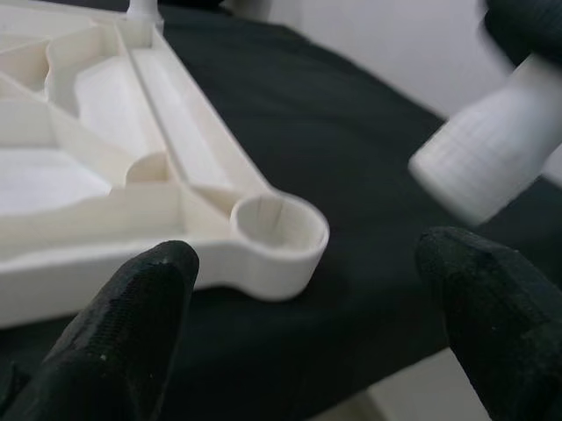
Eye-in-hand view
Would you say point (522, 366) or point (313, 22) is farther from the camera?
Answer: Point (313, 22)
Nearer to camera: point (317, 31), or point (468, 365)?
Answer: Point (468, 365)
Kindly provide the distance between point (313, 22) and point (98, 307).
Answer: 91.0 cm
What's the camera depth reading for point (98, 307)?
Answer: 6.7 cm
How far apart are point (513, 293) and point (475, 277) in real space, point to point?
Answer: 0.9 cm
